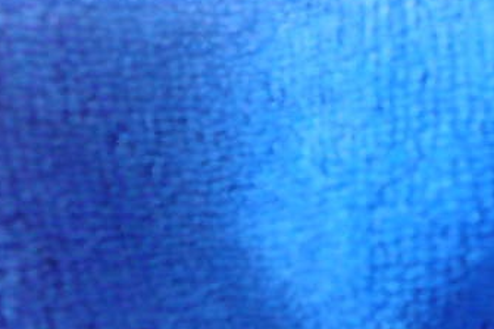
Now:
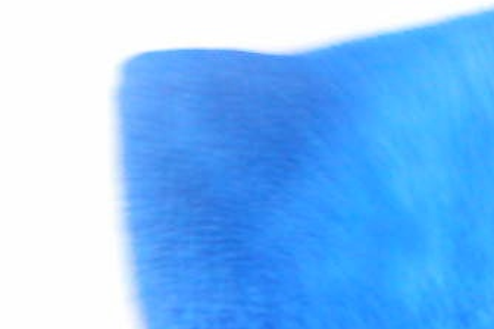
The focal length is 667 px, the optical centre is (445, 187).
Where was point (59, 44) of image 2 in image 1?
out of view
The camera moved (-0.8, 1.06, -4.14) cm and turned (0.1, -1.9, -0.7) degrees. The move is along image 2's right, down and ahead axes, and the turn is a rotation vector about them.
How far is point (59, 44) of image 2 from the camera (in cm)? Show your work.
Same point in image 1: out of view, so can't triangulate
Depth by eye ≈ 16.8 cm
